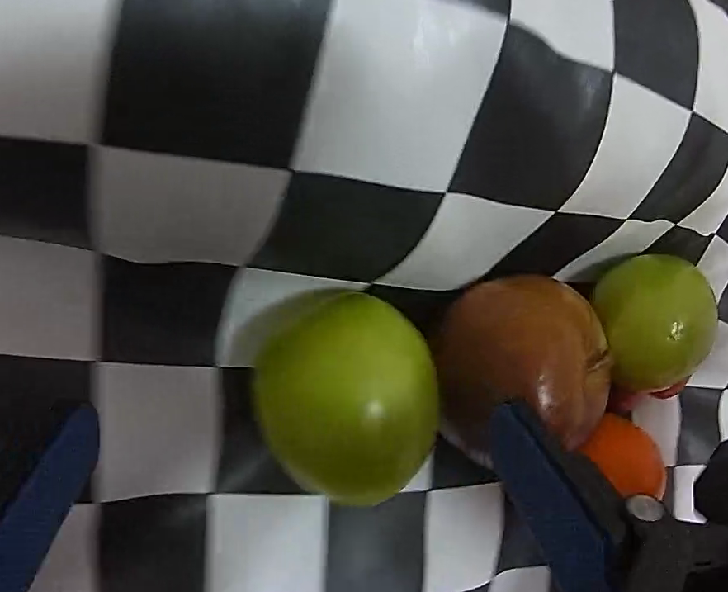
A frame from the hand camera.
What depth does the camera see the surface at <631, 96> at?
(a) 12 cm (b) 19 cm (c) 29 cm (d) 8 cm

a

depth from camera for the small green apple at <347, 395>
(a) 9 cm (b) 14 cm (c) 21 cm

b

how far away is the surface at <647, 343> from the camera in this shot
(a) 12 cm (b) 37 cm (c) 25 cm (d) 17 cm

d

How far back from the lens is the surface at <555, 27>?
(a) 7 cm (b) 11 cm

b

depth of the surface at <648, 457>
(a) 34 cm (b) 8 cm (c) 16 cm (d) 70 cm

c

